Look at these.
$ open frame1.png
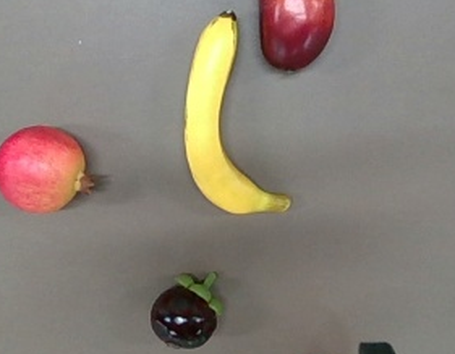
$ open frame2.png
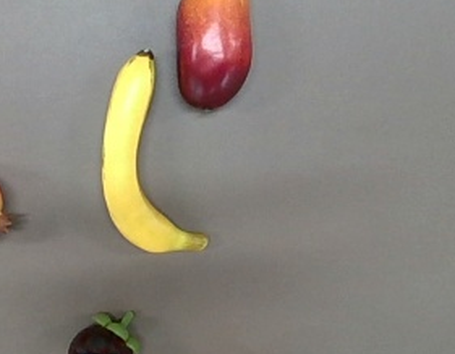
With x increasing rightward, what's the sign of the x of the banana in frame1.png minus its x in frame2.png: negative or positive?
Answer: positive
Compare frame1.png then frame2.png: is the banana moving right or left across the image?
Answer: left
